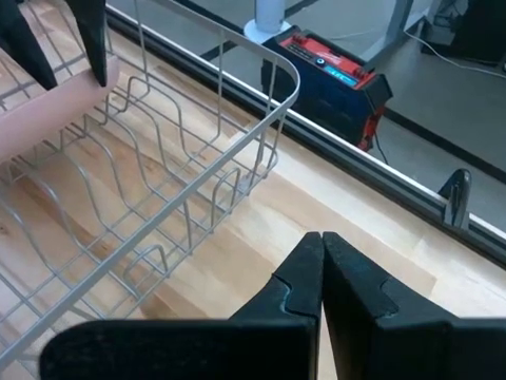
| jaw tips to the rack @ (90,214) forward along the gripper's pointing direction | 215 mm |
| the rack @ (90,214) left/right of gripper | left |
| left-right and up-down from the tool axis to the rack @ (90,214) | 220 mm to the left / 91 mm down |
